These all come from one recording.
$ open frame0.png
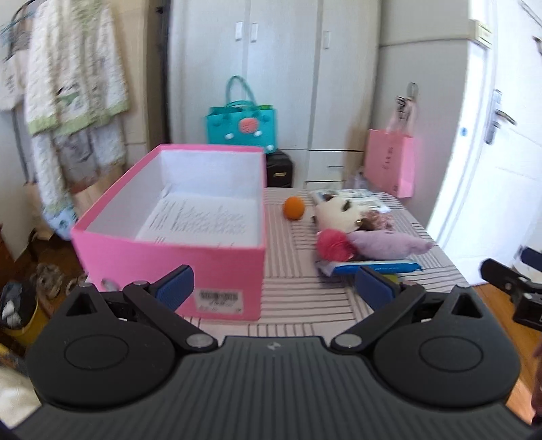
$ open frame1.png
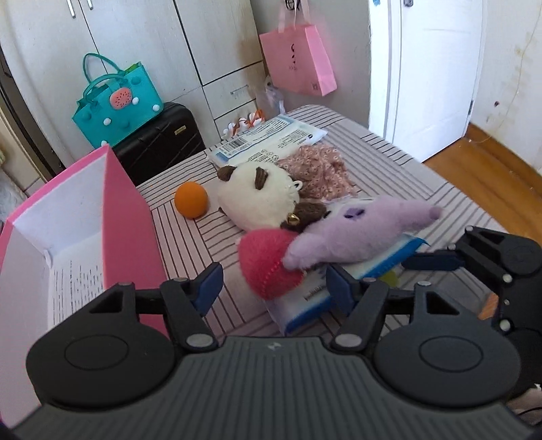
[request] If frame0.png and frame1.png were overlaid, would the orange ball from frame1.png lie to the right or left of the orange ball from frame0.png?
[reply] left
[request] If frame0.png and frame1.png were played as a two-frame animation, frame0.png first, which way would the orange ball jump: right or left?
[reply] left
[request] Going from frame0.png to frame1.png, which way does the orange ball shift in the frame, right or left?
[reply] left
